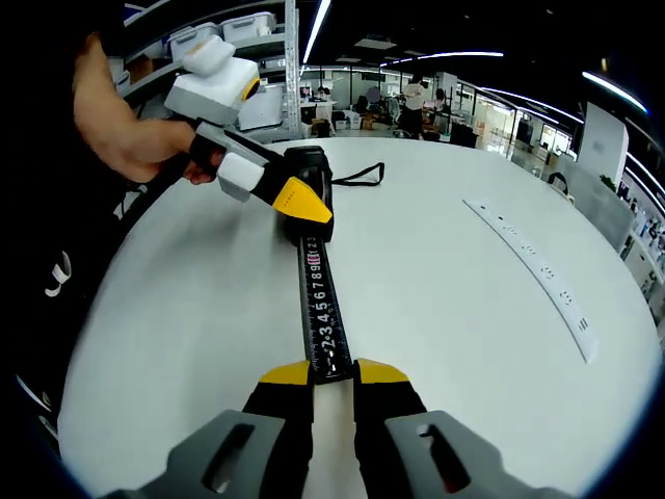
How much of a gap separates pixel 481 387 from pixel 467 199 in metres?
0.29

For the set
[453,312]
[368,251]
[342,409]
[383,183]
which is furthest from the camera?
[383,183]

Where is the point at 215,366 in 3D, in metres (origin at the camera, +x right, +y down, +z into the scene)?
(-0.082, 0.075, 0.120)

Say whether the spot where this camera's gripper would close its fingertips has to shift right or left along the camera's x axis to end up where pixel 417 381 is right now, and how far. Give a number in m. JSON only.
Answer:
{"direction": "right", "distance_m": 0.047}

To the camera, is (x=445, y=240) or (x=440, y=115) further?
(x=440, y=115)

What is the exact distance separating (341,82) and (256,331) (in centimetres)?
625.3

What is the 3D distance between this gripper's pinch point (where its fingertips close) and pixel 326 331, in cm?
1.9

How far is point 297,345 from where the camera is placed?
0.14m

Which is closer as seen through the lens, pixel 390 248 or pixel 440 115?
pixel 390 248

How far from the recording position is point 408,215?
25.5cm

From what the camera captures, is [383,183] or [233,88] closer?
[233,88]

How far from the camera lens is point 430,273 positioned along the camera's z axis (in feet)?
0.60

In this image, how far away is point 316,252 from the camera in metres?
0.19

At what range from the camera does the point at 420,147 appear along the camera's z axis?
21.96 inches

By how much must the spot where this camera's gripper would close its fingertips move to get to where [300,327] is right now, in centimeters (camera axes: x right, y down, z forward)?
(-2.8, -1.2, 2.1)

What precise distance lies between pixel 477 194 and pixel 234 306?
15.66 inches

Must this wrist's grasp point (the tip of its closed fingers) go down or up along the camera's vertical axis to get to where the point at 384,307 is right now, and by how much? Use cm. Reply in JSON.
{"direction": "up", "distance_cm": 2.4}

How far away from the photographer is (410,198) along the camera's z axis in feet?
0.96

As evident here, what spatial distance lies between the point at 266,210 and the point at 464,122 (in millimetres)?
5688

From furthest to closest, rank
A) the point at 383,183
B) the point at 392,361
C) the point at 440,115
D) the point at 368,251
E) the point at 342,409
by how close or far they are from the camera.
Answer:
1. the point at 440,115
2. the point at 383,183
3. the point at 368,251
4. the point at 392,361
5. the point at 342,409

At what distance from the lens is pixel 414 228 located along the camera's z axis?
0.23 meters

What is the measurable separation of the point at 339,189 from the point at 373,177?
7.9cm

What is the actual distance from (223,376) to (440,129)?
16.805 feet

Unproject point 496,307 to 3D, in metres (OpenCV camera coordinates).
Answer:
(0.140, 0.044, 0.151)

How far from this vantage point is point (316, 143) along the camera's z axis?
21.55 inches

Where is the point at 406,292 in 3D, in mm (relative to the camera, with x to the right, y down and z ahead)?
(57, 29, 169)

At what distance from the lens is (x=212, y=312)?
153 mm
